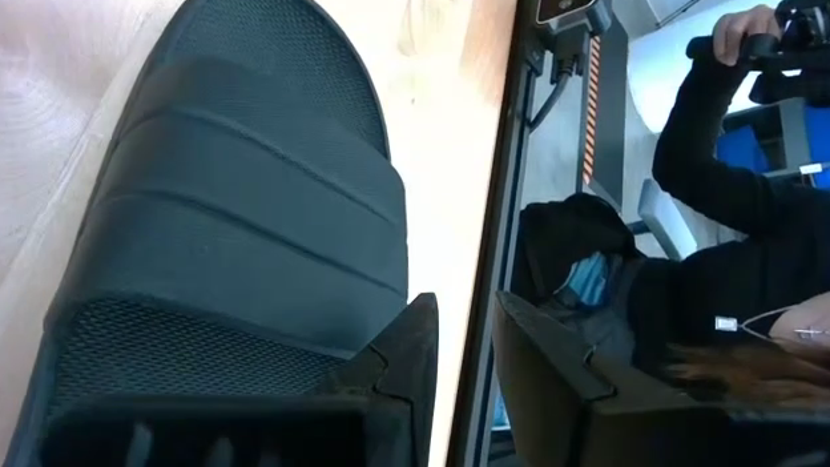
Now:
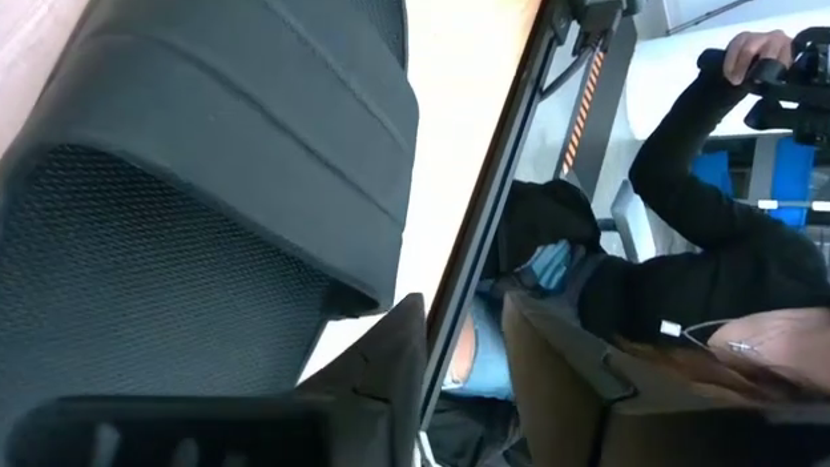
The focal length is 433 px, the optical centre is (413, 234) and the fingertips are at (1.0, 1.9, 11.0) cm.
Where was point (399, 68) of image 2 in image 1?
[380, 156]
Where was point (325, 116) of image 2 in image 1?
[313, 217]
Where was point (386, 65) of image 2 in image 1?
[365, 157]
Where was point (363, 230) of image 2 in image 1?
[366, 308]
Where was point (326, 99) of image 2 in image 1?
[312, 202]
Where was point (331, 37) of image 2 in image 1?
[306, 146]
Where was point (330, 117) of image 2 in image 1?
[318, 217]
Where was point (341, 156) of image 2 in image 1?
[334, 248]
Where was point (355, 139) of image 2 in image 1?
[345, 229]
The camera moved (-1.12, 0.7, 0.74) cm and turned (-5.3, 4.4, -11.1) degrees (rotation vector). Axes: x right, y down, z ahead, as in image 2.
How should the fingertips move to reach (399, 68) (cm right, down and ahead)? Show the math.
In image 1: (380, 156)
Lens distortion: small
With the camera's turn undone = (380, 156) rotated by (5.3, -4.4, 11.1) degrees = (365, 105)
Parallax in y = 105 - 68 = 37 px
Pixels from centre = 105 - 234 = -129 px
Depth = (focal length * move down - pixels from centre * move ahead) / parallax = (433 * 0.7 - (-129) * 0.74) / 37 = (303.1 - (-95.46)) / 37 = 398.56 / 37 = 10.8 cm
Right of the camera = (x - centre x) * depth / focal length = (399 - 413) * 10.8 / 433 = -0.3 cm
Down from the camera = (y - centre y) * depth / focal length = (68 - 234) * 10.8 / 433 = -4.1 cm
From the fingertips = (right, down, depth) - fingertips = (-0.3, -4.1, 10.8) - (1.0, 1.9, 11.0) = (-1.3, -6.0, -0.2) cm
Is that point where the fingertips would close? no
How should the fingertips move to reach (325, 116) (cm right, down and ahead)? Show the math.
In image 1: (313, 217)
Lens distortion: small
With the camera's turn undone = (313, 217) rotated by (5.3, -4.4, 11.1) degrees = (286, 153)
Parallax in x = 286 - 325 = -39 px
Pixels from centre = 286 - 413 = -127 px
Depth = (focal length * move right - pixels from centre * move ahead) / parallax = (433 * (-1.12) - (-127) * 0.74) / (-39) = (-484.96 - (-93.98)) / (-39) = -390.98 / (-39) = 10.0 cm
Right of the camera = (x - centre x) * depth / focal length = (325 - 413) * 10.0 / 433 = -2.0 cm
Down from the camera = (y - centre y) * depth / focal length = (116 - 234) * 10.0 / 433 = -2.7 cm
From the fingertips = (right, down, depth) - fingertips = (-2.0, -2.7, 10.0) - (1.0, 1.9, 11.0) = (-3.0, -4.6, -1.0) cm
Is that point where the fingertips would close? no
